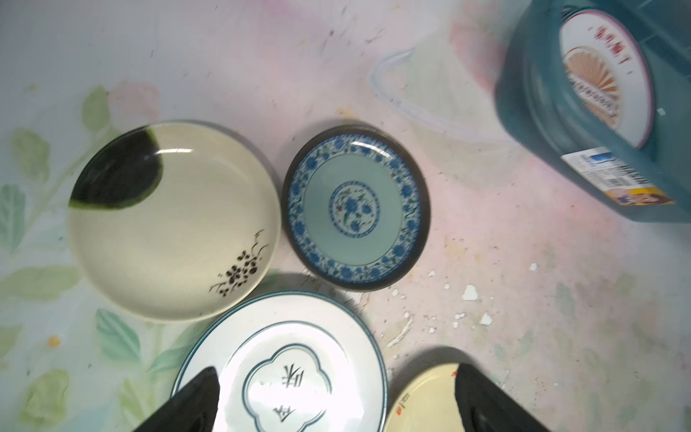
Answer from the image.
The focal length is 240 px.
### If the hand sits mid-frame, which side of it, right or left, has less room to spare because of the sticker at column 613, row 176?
Right

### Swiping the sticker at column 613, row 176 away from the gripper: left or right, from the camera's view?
Right

